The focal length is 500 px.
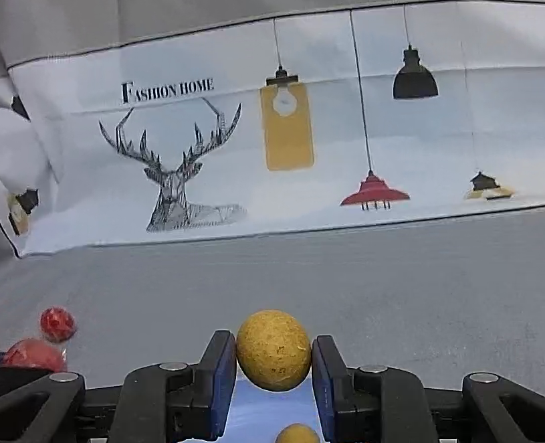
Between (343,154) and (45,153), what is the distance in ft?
1.34

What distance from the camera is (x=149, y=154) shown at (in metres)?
0.66

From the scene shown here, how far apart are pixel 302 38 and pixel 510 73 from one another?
0.27m

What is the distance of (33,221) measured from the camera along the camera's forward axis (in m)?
0.62

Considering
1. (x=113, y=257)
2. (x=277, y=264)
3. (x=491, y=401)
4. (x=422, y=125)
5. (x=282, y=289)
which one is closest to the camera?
(x=491, y=401)

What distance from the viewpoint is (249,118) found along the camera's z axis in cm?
63.8

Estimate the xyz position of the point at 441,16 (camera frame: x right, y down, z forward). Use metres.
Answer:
(0.211, -0.258, 0.568)

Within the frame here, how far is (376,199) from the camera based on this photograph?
1.897 ft

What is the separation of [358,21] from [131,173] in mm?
359

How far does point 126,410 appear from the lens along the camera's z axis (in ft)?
0.26

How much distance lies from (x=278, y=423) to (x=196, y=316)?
0.15m

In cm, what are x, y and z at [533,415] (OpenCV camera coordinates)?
(4.6, 3.4, 7.5)

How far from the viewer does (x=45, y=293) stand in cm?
49.2

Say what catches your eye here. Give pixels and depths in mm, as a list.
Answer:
- yellow fruit (273, 349): 138 mm

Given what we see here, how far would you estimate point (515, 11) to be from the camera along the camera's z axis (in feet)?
1.79

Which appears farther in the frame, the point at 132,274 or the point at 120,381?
the point at 132,274

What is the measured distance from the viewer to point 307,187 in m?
0.61

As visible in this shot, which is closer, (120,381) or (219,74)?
(120,381)
